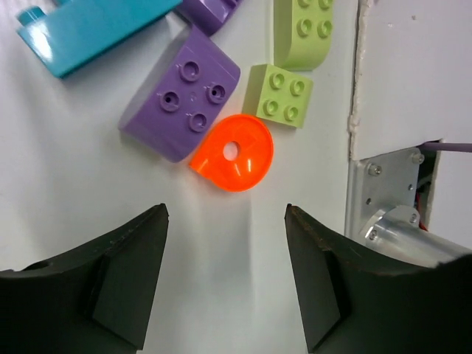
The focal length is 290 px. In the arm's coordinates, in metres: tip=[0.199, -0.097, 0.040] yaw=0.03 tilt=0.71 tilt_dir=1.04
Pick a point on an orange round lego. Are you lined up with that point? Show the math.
Orange round lego: at (238, 172)
Spot straight below the gripper: (200, 188)
Offset right in the image ≈ 0.020 m
Offset up in the image ≈ 0.012 m
Image right, in the arm's axes = (cos(yaw), sin(yaw)) = (cos(0.03), sin(0.03)) = (1.000, 0.030)
Image up, in the arm's axes = (-sin(yaw), cos(yaw)) = (-0.030, 1.000)
Move = offset right × image right + offset up × image up = 0.020 × (1.000, 0.030) + 0.012 × (-0.030, 1.000) = (0.020, 0.013) m
Target = tip + move = (0.199, -0.097) + (0.020, 0.013) = (0.219, -0.084) m
Distance to move = √(0.020² + 0.013²) = 0.024 m
Lined up (within 0.02 m)? 0.024 ≥ 0.02, so no
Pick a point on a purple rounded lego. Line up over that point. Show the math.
Purple rounded lego: at (169, 117)
Spot straight below the gripper: (200, 188)
Offset right in the image ≈ -0.025 m
Offset up in the image ≈ 0.050 m
Image right, in the arm's axes = (cos(yaw), sin(yaw)) = (cos(0.03), sin(0.03)) = (1.000, 0.030)
Image up, in the arm's axes = (-sin(yaw), cos(yaw)) = (-0.030, 1.000)
Move = offset right × image right + offset up × image up = -0.025 × (1.000, 0.030) + 0.050 × (-0.030, 1.000) = (-0.027, 0.049) m
Target = tip + move = (0.199, -0.097) + (-0.027, 0.049) = (0.172, -0.048) m
Distance to move = √((-0.027)² + 0.049²) = 0.056 m
Already lined up (within 0.02 m)? 0.056 ≥ 0.02, so no
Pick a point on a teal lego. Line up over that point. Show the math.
Teal lego: at (66, 37)
Spot straight below the gripper: (200, 188)
Offset right in the image ≈ -0.061 m
Offset up in the image ≈ 0.082 m
Image right, in the arm's axes = (cos(yaw), sin(yaw)) = (cos(0.03), sin(0.03)) = (1.000, 0.030)
Image up, in the arm's axes = (-sin(yaw), cos(yaw)) = (-0.030, 1.000)
Move = offset right × image right + offset up × image up = -0.061 × (1.000, 0.030) + 0.082 × (-0.030, 1.000) = (-0.063, 0.080) m
Target = tip + move = (0.199, -0.097) + (-0.063, 0.080) = (0.136, -0.017) m
Distance to move = √((-0.063)² + 0.080²) = 0.102 m
Already lined up (within 0.02 m)? 0.102 ≥ 0.02, so no
